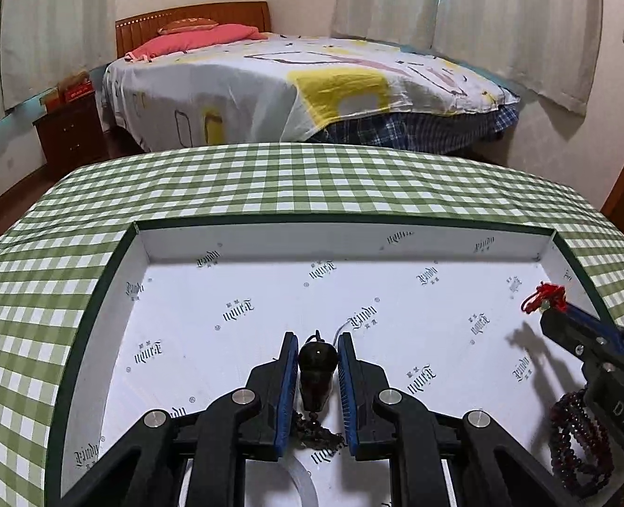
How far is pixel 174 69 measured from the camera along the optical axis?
1.936 feet

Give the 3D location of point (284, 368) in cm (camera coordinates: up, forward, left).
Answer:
(-3.9, 9.2, 0.9)

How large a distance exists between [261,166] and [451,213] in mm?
217

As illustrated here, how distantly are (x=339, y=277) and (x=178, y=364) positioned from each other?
0.363 feet

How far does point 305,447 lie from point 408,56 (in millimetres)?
1463

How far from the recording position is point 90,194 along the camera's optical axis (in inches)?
11.58

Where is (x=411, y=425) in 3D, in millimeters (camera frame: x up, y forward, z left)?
(-43, 61, -25)

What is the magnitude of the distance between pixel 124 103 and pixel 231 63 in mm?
1097

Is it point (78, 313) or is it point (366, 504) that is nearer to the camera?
point (366, 504)

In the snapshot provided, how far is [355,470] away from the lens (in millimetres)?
101

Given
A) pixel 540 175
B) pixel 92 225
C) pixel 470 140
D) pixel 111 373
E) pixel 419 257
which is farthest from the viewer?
pixel 540 175

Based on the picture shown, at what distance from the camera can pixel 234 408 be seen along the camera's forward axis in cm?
6.9

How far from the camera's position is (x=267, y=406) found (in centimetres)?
7.4

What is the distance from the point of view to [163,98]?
0.659 metres

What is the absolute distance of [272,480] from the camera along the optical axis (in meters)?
0.097

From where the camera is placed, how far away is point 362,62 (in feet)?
1.891

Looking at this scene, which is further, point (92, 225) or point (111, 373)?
point (92, 225)

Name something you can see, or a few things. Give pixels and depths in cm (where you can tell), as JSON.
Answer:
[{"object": "bed", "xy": [295, 90], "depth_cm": 35.6}, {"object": "dark nightstand", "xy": [68, 132]}, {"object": "clear bangle", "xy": [304, 506]}, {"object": "shallow white box", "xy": [177, 245], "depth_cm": 18.0}, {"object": "dark pendant", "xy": [315, 367], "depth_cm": 11.8}]
